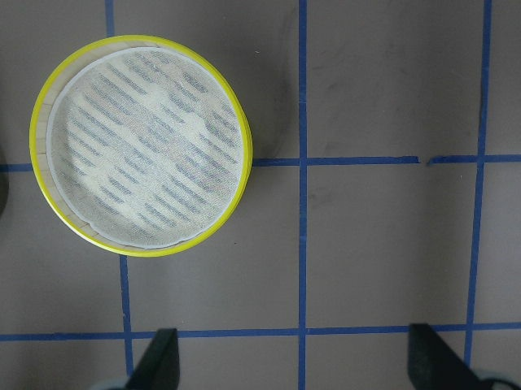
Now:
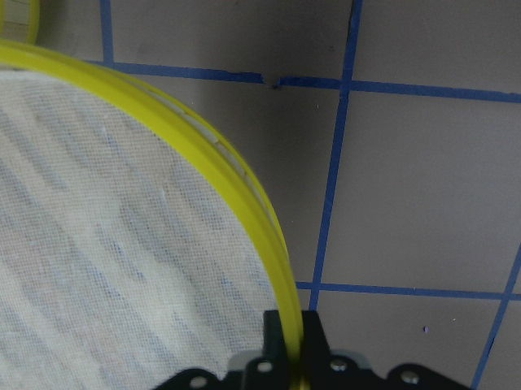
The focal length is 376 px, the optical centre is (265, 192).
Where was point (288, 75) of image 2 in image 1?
[437, 156]
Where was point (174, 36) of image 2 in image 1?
[352, 136]
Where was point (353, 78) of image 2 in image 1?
[486, 153]
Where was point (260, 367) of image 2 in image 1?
on the gripper
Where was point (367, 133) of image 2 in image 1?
[500, 193]
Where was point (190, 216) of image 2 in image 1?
out of view
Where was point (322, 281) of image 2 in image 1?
[474, 322]
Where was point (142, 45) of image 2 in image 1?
[328, 144]
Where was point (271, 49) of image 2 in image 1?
[424, 138]
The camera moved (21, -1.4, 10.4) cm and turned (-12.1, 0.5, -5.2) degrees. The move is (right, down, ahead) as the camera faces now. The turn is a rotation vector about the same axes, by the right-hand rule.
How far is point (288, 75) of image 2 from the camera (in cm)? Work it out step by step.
Same point in image 1: (437, 156)
Lens distortion: small
Without the rotation = (437, 156) rotated by (12.1, -0.5, 5.2) degrees = (446, 90)
Parallax in x = 446 − 288 = 158 px
Pixels from centre = 446 − 265 = 181 px
Depth = (focal length × move right − pixels from centre × move ahead) / parallax = (376 × 21 − 181 × 10.4) / 158 = (7896 − 1882.4) / 158 = 6013.6 / 158 = 38.1 cm
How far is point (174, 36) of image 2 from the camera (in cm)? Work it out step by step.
Same point in image 1: (352, 136)
Lens distortion: small
Without the rotation = (352, 136) rotated by (12.1, -0.5, 5.2) degrees = (362, 60)
Parallax in x = 362 − 174 = 188 px
Pixels from centre = 362 − 265 = 97 px
Depth = (focal length × move right − pixels from centre × move ahead) / parallax = (376 × 21 − 97 × 10.4) / 188 = (7896 − 1008.8) / 188 = 6887.2 / 188 = 36.6 cm
